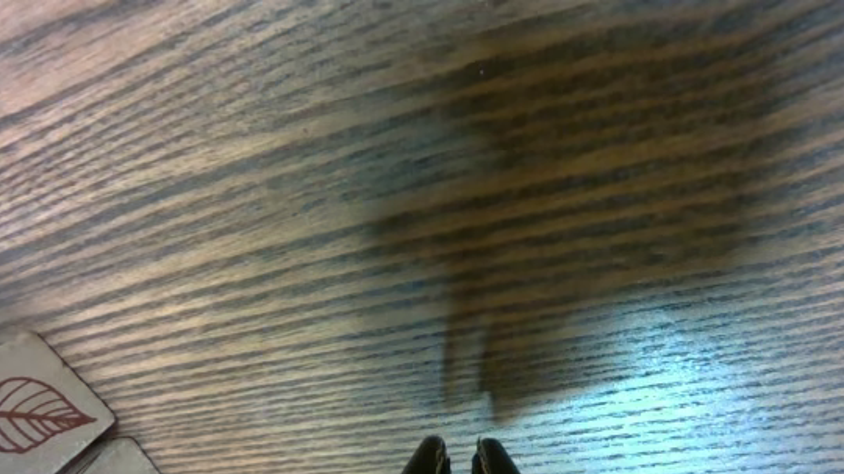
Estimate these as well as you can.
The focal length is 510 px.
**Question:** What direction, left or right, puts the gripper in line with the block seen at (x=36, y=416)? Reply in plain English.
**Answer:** To bring the tool in line with the block seen at (x=36, y=416), nudge it left.

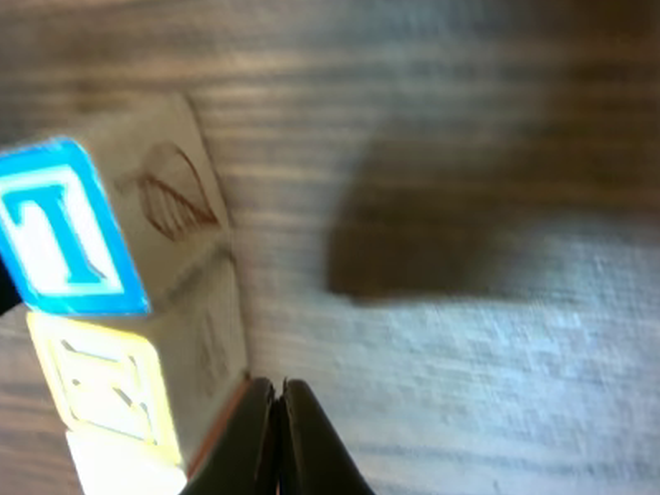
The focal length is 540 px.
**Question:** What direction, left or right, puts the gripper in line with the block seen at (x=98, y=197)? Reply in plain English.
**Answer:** To bring the tool in line with the block seen at (x=98, y=197), nudge it left.

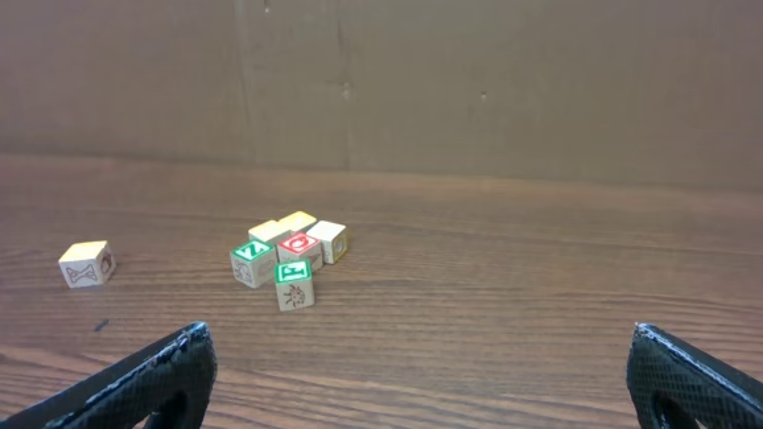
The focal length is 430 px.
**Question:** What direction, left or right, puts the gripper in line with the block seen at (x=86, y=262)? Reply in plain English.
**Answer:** To bring the tool in line with the block seen at (x=86, y=262), nudge it left.

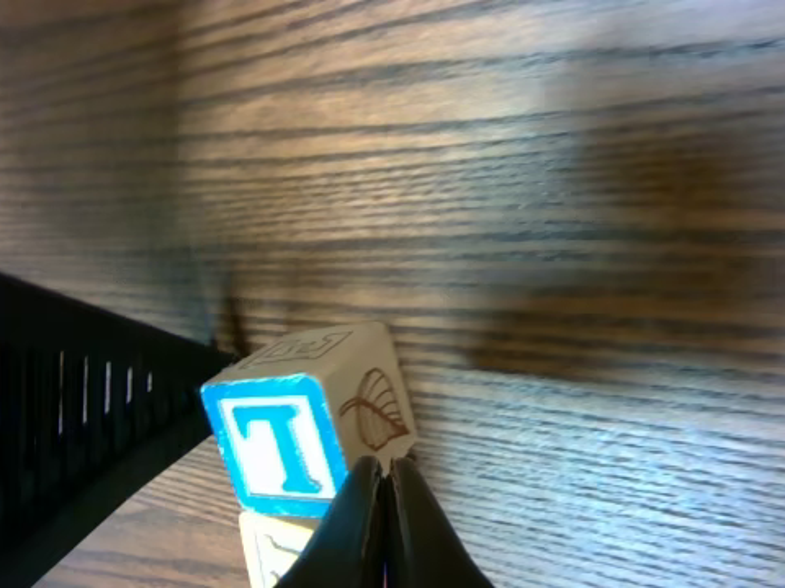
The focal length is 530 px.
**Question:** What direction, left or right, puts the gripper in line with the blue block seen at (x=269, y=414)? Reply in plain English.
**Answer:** To bring the tool in line with the blue block seen at (x=269, y=414), nudge it left.

